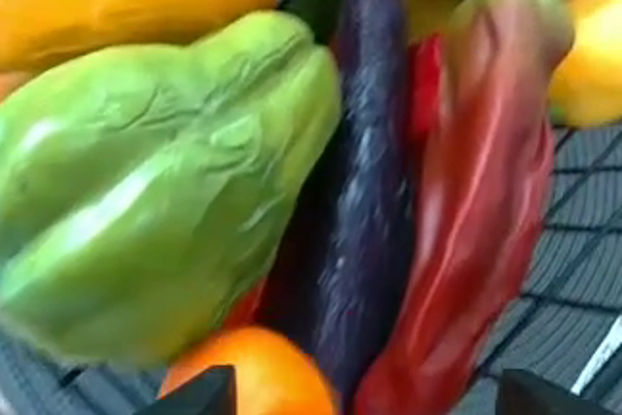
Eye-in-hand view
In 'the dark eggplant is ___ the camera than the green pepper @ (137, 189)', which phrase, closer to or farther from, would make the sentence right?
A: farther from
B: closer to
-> A
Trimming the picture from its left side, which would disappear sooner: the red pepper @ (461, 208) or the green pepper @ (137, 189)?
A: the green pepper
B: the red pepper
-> A
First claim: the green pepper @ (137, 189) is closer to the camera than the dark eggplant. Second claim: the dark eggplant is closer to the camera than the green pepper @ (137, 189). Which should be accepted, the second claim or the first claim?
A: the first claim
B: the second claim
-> A
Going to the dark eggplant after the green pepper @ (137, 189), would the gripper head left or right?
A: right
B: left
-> A
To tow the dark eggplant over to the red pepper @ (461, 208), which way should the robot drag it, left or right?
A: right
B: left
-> A
